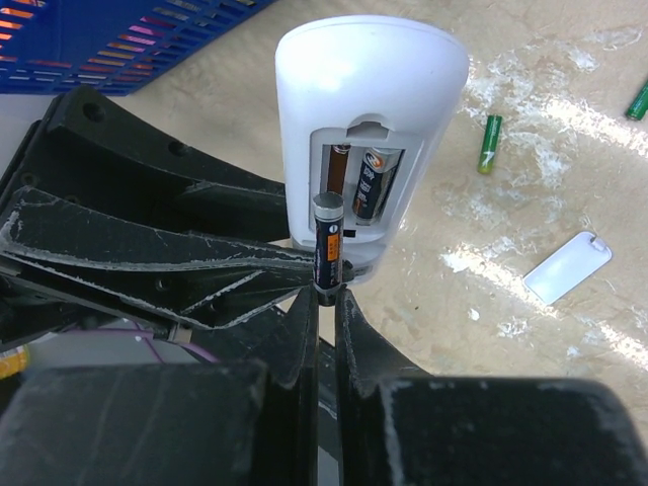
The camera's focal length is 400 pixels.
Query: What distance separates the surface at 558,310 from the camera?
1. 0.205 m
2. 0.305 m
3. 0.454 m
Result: 2
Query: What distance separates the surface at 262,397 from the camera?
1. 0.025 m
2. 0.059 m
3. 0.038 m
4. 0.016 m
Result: 3
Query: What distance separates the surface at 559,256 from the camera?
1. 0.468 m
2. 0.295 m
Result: 2
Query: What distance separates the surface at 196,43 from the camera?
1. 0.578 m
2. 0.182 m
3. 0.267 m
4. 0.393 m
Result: 4
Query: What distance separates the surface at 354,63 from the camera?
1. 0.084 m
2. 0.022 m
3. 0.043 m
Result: 1
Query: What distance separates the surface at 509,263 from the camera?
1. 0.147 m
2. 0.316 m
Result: 2
